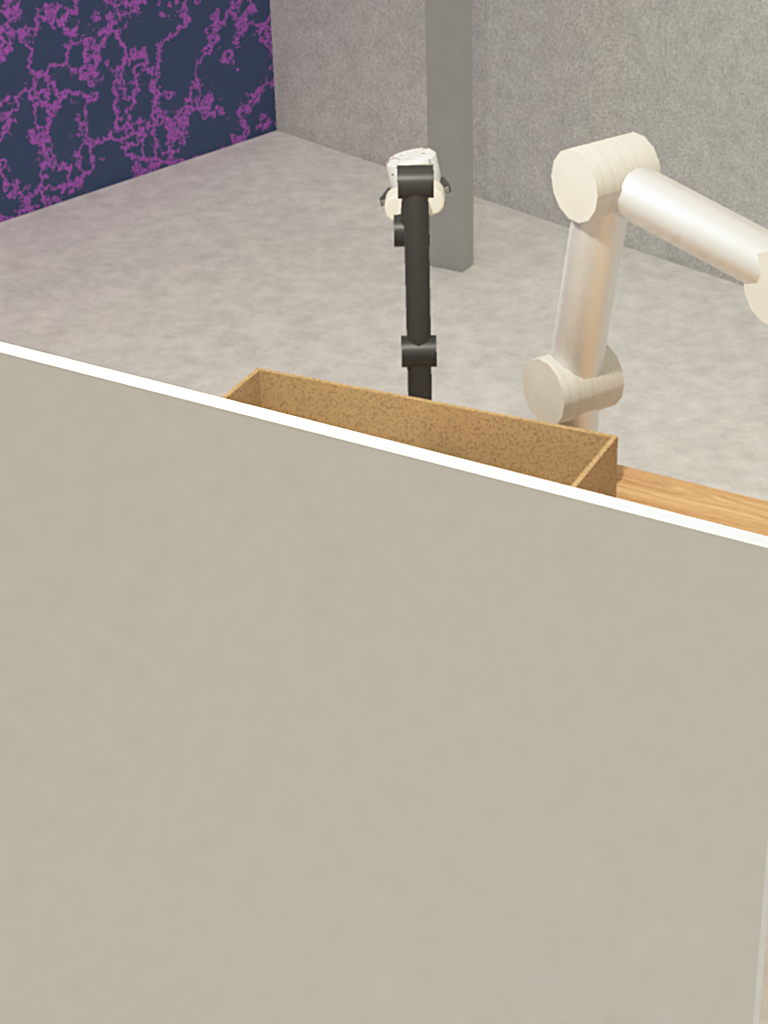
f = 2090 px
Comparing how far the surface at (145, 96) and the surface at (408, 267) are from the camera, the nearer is the surface at (408, 267).
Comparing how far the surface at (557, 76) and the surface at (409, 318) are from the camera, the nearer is the surface at (409, 318).
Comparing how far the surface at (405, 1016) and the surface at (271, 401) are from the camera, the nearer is the surface at (405, 1016).
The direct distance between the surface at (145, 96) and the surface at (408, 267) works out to 4.02 m.
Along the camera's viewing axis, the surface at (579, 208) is 2.98 m out.
